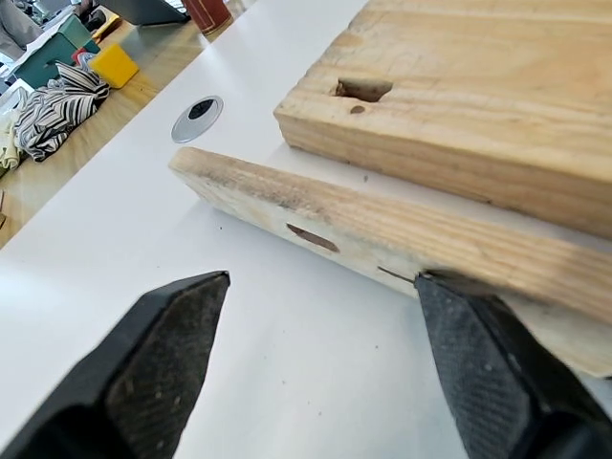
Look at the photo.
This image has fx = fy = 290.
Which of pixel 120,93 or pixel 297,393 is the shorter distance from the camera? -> Pixel 297,393.
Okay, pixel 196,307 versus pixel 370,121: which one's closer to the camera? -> Pixel 196,307.
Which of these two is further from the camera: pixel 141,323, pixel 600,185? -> Pixel 600,185.
